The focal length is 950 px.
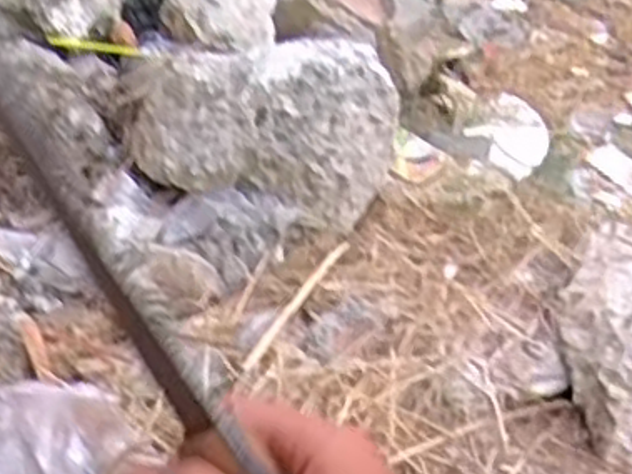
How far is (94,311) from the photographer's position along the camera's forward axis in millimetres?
1104

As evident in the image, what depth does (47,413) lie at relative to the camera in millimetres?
843

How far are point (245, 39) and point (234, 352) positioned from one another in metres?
0.573

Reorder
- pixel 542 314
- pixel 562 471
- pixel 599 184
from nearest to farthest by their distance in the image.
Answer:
pixel 562 471, pixel 542 314, pixel 599 184

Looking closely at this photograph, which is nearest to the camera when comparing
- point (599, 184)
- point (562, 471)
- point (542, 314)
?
point (562, 471)

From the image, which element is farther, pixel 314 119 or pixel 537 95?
pixel 537 95

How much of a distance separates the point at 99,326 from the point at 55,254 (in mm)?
131

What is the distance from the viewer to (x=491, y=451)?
38.41 inches

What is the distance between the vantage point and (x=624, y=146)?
4.730 feet

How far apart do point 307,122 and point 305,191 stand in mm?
90

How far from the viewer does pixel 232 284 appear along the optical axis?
3.794ft

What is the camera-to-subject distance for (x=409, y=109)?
4.691ft

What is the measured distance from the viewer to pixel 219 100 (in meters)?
1.191

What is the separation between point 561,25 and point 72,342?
1069 mm

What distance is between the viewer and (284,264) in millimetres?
1190

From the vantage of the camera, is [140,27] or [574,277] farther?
[140,27]

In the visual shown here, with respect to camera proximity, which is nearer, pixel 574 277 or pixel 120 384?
pixel 120 384

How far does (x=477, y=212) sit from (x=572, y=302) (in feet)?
0.782

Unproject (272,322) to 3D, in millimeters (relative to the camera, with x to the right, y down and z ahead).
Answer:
(-49, 97, 1093)

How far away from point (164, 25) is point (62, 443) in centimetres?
81.6

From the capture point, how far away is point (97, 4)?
1.403 metres

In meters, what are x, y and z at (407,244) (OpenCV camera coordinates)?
(0.120, 0.009, 1.249)

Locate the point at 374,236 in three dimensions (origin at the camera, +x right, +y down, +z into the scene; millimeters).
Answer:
(77, -1, 1260)
